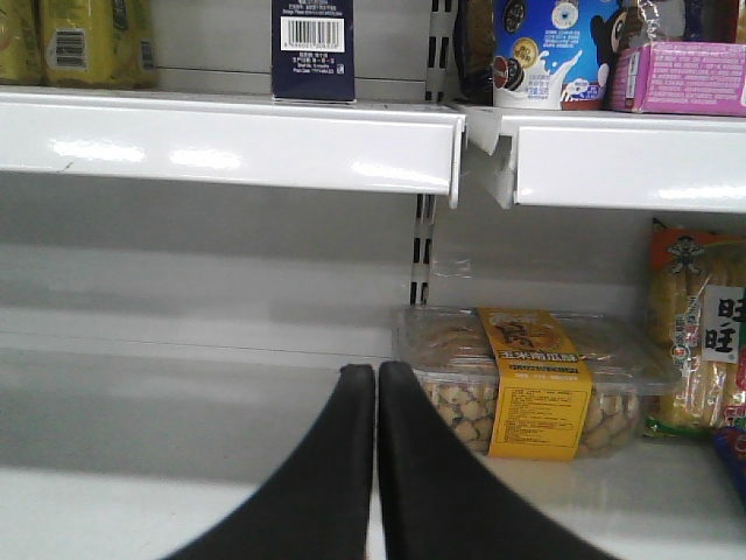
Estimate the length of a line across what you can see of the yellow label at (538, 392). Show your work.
Actual size ≈ 14.5 cm
Opposite edges: (533, 310), (543, 458)
Size in pixels = √((543 − 533)² + (458 − 310)²) = 148 px
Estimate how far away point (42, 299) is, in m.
0.66
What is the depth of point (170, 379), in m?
0.62
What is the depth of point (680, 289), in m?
0.54
